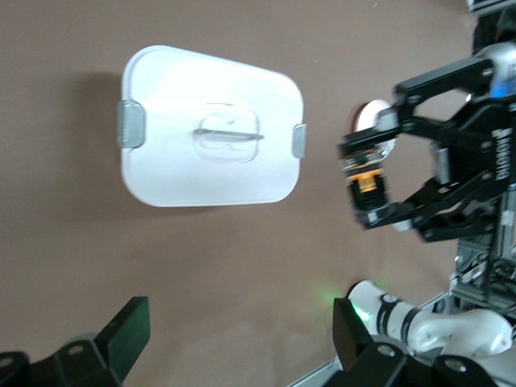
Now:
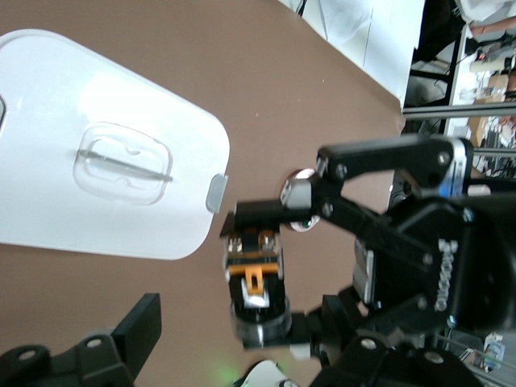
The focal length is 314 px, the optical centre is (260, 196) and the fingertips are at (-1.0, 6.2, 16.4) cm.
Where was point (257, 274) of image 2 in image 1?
[367, 178]
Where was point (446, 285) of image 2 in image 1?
[502, 160]
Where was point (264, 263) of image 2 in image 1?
[371, 170]
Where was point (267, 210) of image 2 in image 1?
[367, 135]
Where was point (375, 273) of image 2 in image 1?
[449, 162]
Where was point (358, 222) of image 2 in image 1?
[430, 131]
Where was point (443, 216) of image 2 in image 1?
[493, 112]
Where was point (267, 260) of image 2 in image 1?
[373, 167]
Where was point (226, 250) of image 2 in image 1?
[345, 167]
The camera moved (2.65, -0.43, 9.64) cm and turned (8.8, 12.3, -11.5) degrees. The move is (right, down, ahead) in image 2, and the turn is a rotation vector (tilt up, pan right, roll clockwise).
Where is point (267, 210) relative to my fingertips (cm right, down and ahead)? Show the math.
Match in image 1: (367, 135)
Lens distortion: small, but the parallax is too slight for a reliable depth
Depth ≈ 16.4 cm
Right of the camera = (x − centre x) × depth / focal length = (267 − 260) × 16.4 / 314 = 0.4 cm
Down from the camera = (y − centre y) × depth / focal length = (210 − 196) × 16.4 / 314 = 0.7 cm
Offset = (right, down, depth) − fingertips = (0.4, 0.7, 16.4) − (-1.0, 6.2, 16.4) = (1.4, -5.5, 0.0) cm
If I closed now, would that point be between the fingertips? no
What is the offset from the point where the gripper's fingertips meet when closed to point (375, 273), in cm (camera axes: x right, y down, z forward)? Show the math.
Match in image 1: (449, 162)
Lens distortion: small
Without the rotation = (449, 162) rotated by (-8.8, -12.3, 11.5) degrees = (365, 240)
Parallax in y = 240 − 273 = -33 px
Pixels from centre = 240 − 196 = 44 px
Depth = (focal length × move down − pixels from centre × move ahead) / parallax = (314 × (-0.43) − 44 × 9.64) / (-33) = (-135.02 − 424.16) / (-33) = -559.18 / (-33) = 16.9 cm
Right of the camera = (x − centre x) × depth / focal length = (375 − 260) × 16.9 / 314 = 6.2 cm
Down from the camera = (y − centre y) × depth / focal length = (273 − 196) × 16.9 / 314 = 4.1 cm
Offset = (right, down, depth) − fingertips = (6.2, 4.1, 16.9) − (-1.0, 6.2, 16.4) = (7.2, -2.1, 0.5) cm
If I closed now, would that point be between the fingertips? no
